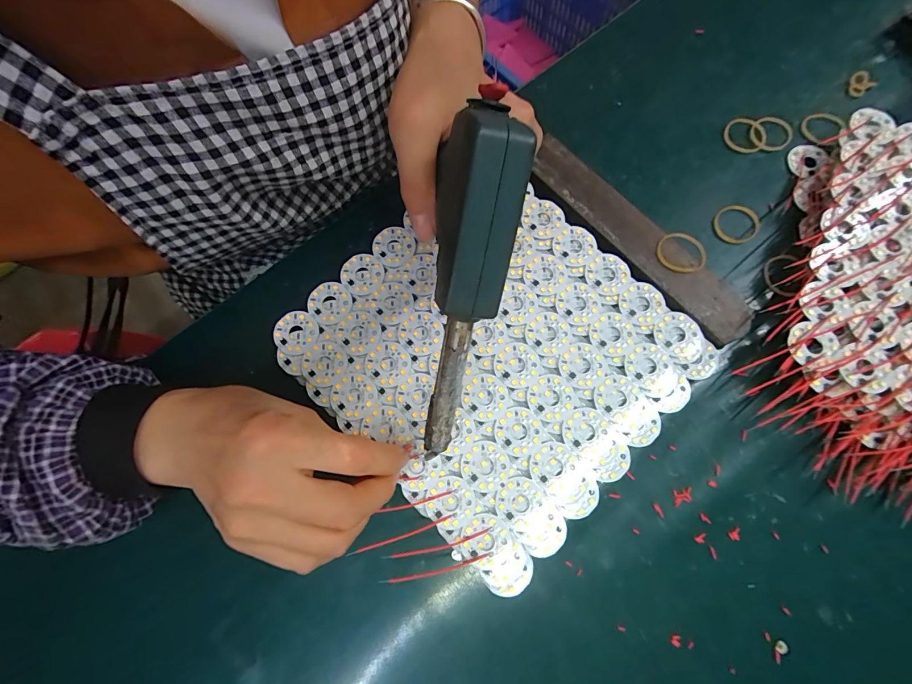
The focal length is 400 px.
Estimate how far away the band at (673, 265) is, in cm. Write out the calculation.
Edges: (655, 252), (706, 253)
Physical span ≈ 3.6 cm
Span in pixels = √((706 - 655)² + (253 - 252)²) = 51 px
Depth = focal length × physical span / span in pixels = 400 × 3.6 / 51 = 28.2 cm
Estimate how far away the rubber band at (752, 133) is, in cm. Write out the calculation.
Edges: (722, 135), (766, 135)
Physical span ≈ 3.5 cm
Span in pixels = 766 - 722 = 44 px
Depth = focal length × physical span / span in pixels = 400 × 3.5 / 44 = 31.8 cm
